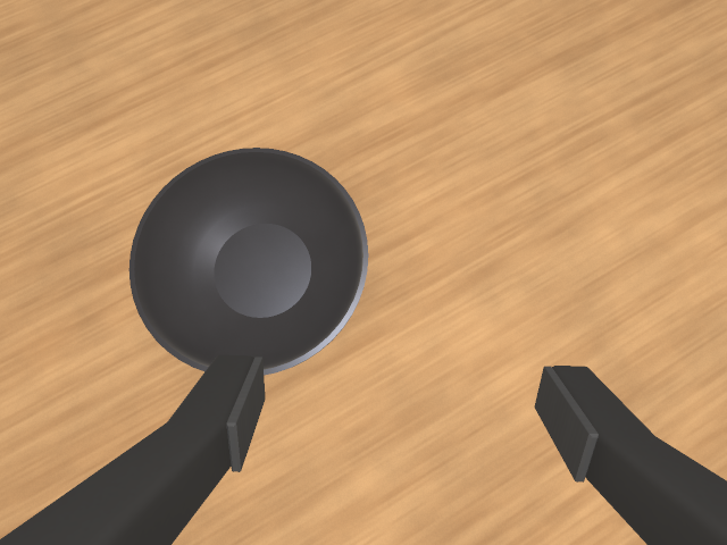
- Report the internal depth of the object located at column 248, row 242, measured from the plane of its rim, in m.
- 0.033 m.
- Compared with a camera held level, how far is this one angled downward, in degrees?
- 76°.
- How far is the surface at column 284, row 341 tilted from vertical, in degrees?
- 57°.
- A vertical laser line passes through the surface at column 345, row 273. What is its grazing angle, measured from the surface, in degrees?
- 50°.
